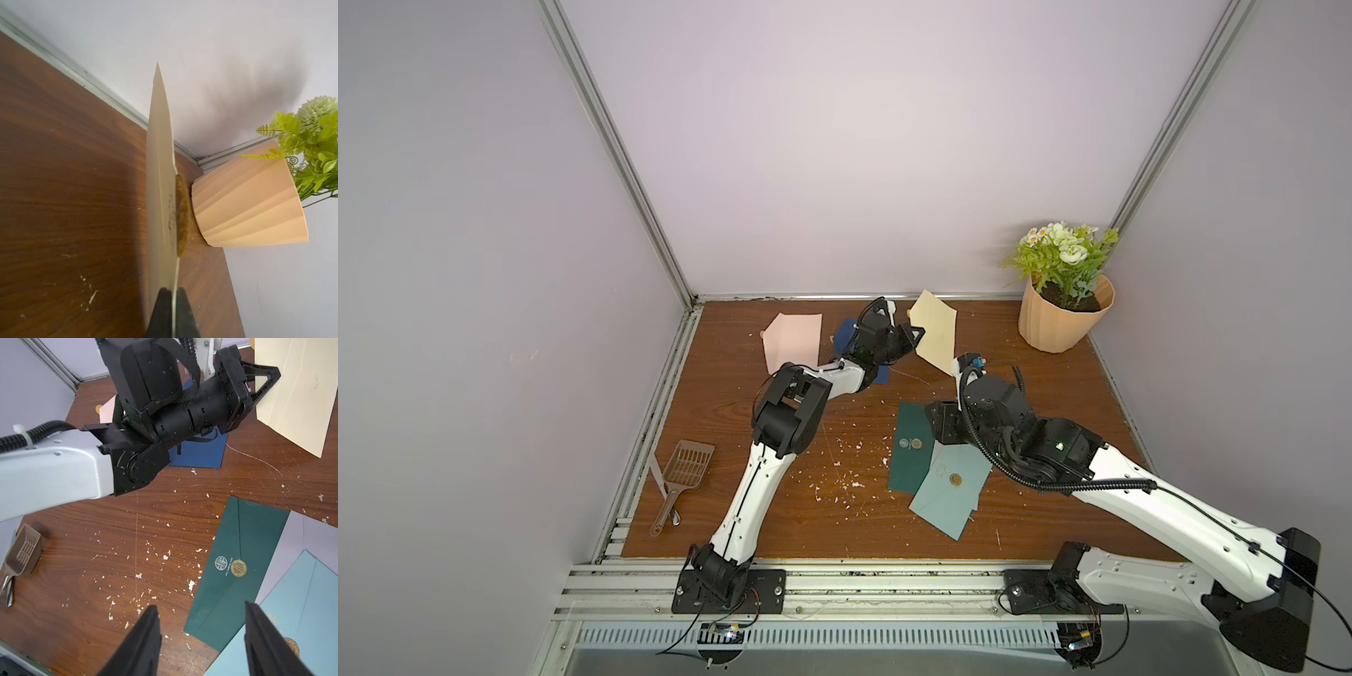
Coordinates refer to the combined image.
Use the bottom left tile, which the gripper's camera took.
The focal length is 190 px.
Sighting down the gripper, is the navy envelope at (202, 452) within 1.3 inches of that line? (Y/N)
Y.
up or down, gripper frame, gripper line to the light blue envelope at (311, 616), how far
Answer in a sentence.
In tool coordinates, the vertical delta from the gripper's pointing axis to the light blue envelope at (311, 616) is 6.0 inches down.
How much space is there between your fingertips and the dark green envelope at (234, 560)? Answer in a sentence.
The gap between the jaw tips and the dark green envelope at (234, 560) is about 9.5 inches.
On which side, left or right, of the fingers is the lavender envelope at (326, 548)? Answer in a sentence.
For alignment with the lavender envelope at (326, 548), the direction of travel is right.
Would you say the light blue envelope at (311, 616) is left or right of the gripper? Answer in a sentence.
Horizontally, the light blue envelope at (311, 616) is offset from the gripper to the right.
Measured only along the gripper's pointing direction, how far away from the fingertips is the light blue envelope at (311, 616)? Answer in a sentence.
In the pointing direction, the distance still to close between the jaws and the light blue envelope at (311, 616) is 4.2 inches.
